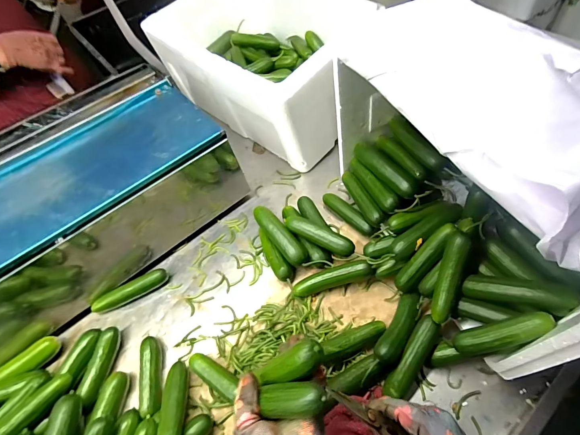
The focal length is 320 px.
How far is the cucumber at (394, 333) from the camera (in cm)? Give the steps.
Edge pixels: (416, 293), (382, 362)
Real size ≈ 11.0 cm
Size in pixels = √((416 - 382)² + (362 - 293)²) = 77 px
Depth = focal length × real size / size in pixels = 320 × 11.0 / 77 = 45.7 cm
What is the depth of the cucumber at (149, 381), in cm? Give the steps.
Edge pixels: (152, 336), (149, 417)
Real size ≈ 11.7 cm
Size in pixels = √((152 - 149)² + (417 - 336)²) = 81 px
Depth = focal length × real size / size in pixels = 320 × 11.7 / 81 = 46.2 cm
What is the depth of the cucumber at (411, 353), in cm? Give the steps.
Edge pixels: (430, 315), (386, 396)
Real size ≈ 12.9 cm
Size in pixels = √((430 - 386)² + (396 - 315)²) = 92 px
Depth = focal length × real size / size in pixels = 320 × 12.9 / 92 = 44.9 cm
